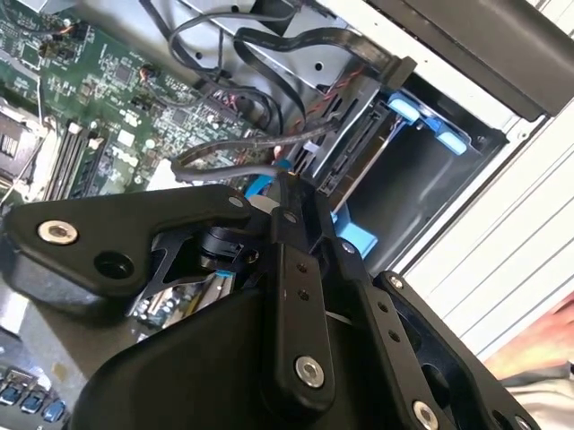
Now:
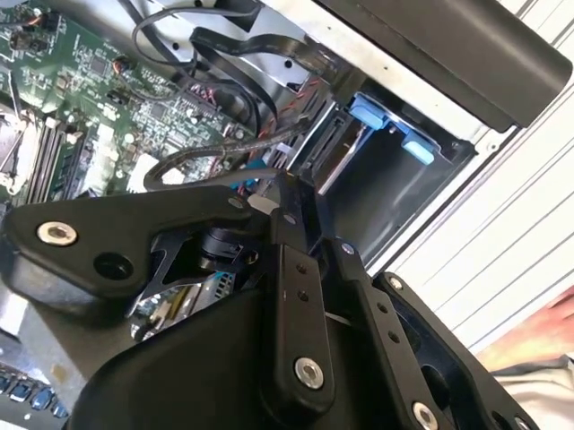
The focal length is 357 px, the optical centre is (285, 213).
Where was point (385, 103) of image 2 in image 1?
[420, 96]
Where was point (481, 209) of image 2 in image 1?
[490, 211]
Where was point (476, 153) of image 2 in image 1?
[507, 142]
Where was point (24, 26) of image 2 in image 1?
[55, 34]
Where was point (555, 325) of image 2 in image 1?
[559, 330]
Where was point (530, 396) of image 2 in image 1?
[535, 407]
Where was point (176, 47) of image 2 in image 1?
[199, 57]
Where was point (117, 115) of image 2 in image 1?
[138, 121]
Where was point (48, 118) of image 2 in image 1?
[72, 124]
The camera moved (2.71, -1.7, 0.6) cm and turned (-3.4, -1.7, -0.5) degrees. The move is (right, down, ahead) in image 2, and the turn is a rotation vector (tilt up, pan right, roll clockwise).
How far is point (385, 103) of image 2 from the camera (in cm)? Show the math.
Same point in image 1: (420, 96)
Lens distortion: small
With the camera's turn undone = (420, 96) rotated by (3.4, 1.7, 0.5) degrees = (436, 72)
Shift in x = 436 - 385 = 51 px
Pixels from centre = 436 - 285 = 151 px
Depth = (focal length * move right - pixels from centre * move ahead) / shift = (357 * 2.71 - 151 * 0.6) / 51 = (967.47 - 90.6) / 51 = 876.87 / 51 = 17.2 cm
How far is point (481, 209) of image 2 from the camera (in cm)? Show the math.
Same point in image 1: (490, 211)
Lens distortion: small
With the camera's turn undone = (490, 211) rotated by (3.4, 1.7, 0.5) degrees = (505, 191)
Shift in x = 505 - 481 = 24 px
Pixels from centre = 505 - 285 = 220 px
Depth = (focal length * move right - pixels from centre * move ahead) / shift = (357 * 2.71 - 220 * 0.6) / 24 = (967.47 - 132) / 24 = 835.47 / 24 = 34.8 cm
